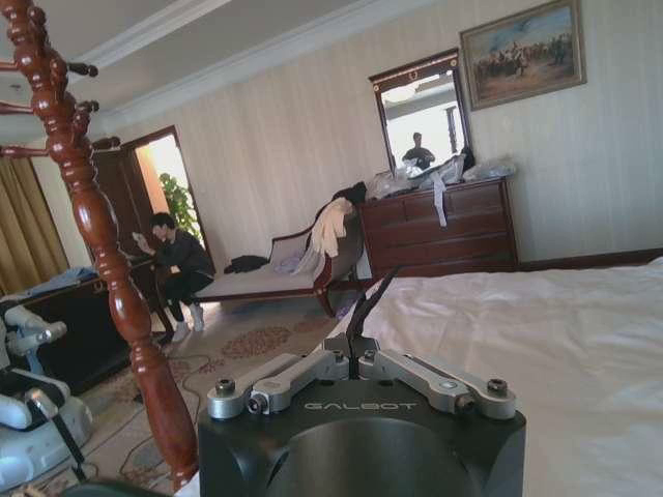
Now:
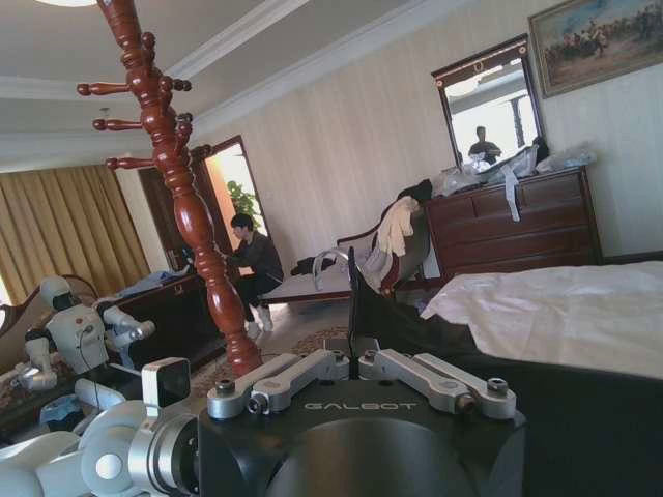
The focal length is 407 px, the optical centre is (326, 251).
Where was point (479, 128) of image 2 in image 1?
[415, 134]
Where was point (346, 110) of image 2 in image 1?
[284, 108]
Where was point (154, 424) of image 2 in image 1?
out of view
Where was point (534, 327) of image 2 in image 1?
[446, 332]
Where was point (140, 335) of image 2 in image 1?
[49, 338]
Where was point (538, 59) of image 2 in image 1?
[467, 73]
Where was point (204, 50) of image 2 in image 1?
[134, 33]
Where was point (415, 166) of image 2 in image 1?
[352, 168]
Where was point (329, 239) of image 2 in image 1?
[265, 238]
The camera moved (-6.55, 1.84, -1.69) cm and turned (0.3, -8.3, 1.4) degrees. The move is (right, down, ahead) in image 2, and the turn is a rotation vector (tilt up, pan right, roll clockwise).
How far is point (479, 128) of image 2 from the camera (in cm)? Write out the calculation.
Match in image 1: (415, 134)
Lens distortion: small
Corrected for the turn = (415, 134) rotated by (-0.3, 8.3, -1.4) degrees = (476, 128)
Disparity in x = 476 - 479 = -3 px, too small to triangulate
Depth by eye ≈ 339.0 cm
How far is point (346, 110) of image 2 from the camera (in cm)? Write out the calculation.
Match in image 1: (284, 108)
Lens distortion: small
Corrected for the turn = (284, 108) rotated by (-0.3, 8.3, -1.4) degrees = (340, 111)
Disparity in x = 340 - 346 = -6 px, too small to triangulate
Depth by eye ≈ 404.8 cm
